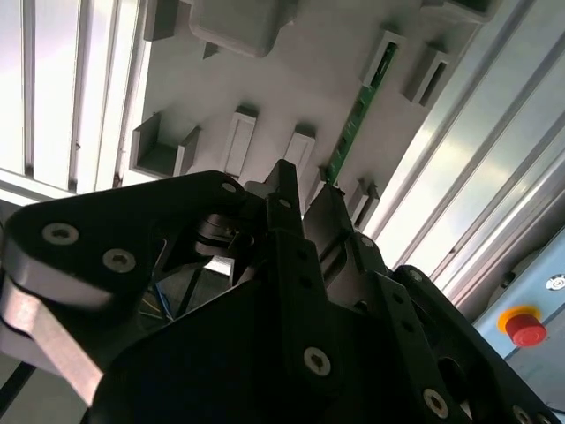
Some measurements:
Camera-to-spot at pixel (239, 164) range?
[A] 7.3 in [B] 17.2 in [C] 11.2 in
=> C
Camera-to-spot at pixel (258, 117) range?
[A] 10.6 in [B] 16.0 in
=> A
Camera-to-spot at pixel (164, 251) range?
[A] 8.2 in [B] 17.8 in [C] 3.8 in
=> C
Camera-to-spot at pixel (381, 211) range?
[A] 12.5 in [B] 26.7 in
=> A
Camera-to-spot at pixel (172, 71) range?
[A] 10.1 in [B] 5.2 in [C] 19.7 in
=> A
